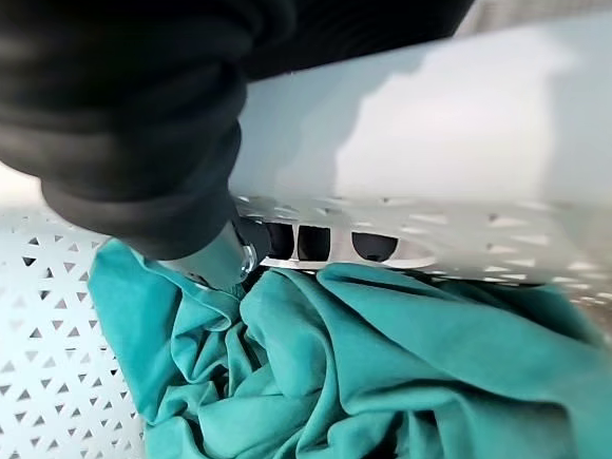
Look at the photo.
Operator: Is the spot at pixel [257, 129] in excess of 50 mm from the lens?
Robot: yes
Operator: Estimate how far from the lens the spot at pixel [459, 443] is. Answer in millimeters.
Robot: 85 mm
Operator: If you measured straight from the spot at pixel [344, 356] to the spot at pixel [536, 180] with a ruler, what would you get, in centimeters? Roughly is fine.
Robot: 7 cm
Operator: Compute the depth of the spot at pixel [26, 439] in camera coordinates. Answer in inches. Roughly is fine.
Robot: 6 in
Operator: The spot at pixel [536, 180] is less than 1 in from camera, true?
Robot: no
